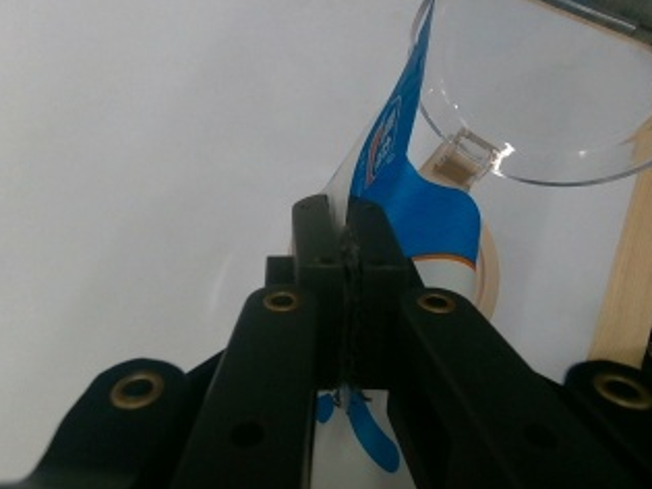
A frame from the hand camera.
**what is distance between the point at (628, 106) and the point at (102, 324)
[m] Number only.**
0.352

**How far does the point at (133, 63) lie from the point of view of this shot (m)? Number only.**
0.274

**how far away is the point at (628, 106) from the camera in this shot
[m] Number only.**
0.302

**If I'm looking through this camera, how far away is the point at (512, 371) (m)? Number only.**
0.064

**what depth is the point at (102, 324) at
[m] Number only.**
0.238

